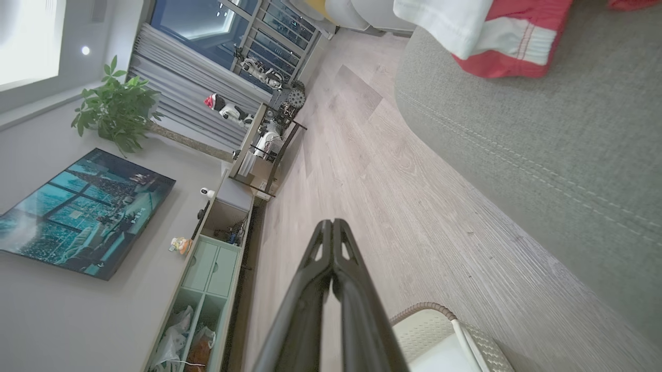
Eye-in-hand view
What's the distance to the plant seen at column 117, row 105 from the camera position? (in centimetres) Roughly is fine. Close to 290 centimetres.
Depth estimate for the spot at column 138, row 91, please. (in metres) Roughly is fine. 2.92 metres or so.
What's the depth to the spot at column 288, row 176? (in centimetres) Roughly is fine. Approximately 227 centimetres.
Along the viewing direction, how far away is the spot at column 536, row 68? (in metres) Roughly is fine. The depth is 0.17 metres.
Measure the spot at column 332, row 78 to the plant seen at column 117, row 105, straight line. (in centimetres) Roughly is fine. roughly 252 centimetres
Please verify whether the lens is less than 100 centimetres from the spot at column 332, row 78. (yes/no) no
